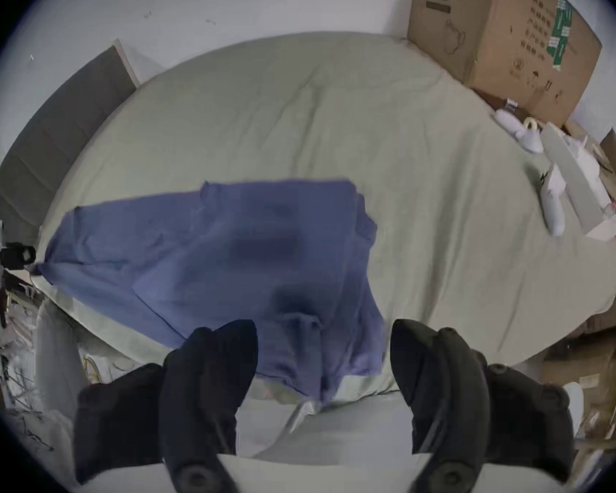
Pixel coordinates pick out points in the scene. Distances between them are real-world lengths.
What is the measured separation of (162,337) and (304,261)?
17.1 centimetres

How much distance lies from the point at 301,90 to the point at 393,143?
0.21 meters

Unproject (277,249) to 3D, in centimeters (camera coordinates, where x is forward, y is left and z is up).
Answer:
(17.8, 2.6, -0.3)

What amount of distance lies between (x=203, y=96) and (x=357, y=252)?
48.9 cm

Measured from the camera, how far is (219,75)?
16.29 inches

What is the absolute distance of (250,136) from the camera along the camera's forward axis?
0.877ft

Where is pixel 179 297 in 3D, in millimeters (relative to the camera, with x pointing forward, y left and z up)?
(175, 125, -51)

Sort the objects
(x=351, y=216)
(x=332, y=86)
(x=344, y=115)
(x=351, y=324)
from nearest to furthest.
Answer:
(x=351, y=324) → (x=351, y=216) → (x=344, y=115) → (x=332, y=86)

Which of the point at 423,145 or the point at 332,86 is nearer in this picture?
the point at 423,145

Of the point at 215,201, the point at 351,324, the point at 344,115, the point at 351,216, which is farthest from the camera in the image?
the point at 344,115

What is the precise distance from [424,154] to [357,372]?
0.860 feet

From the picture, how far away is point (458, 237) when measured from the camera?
178 millimetres

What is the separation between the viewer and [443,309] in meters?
0.16

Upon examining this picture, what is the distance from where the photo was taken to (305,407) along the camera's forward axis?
5.47 inches

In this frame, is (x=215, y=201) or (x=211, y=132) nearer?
(x=215, y=201)

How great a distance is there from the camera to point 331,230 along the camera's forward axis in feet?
0.59

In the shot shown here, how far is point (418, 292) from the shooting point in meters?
0.17

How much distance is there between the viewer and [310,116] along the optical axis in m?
0.27

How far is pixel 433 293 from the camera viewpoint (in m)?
0.16

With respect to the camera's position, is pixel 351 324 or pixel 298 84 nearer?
pixel 351 324

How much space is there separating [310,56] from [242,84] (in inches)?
8.51

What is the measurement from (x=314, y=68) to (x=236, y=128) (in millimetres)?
263

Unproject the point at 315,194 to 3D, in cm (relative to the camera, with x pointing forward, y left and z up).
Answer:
(19.3, -0.7, 4.9)
